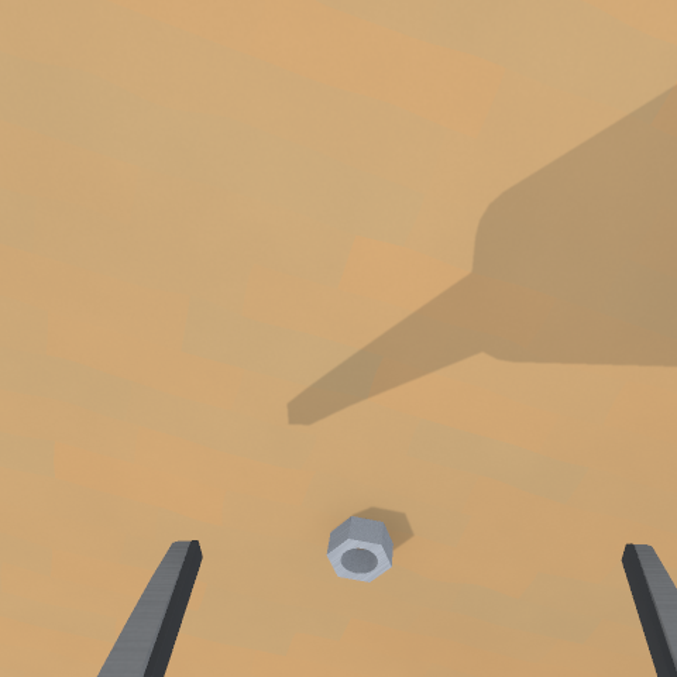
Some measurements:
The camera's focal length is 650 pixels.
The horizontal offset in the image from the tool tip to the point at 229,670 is 0.06 m left.
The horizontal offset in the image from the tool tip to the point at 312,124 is 0.02 m left.
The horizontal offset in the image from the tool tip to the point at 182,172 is 0.05 m left.
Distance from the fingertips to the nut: 0.05 m.
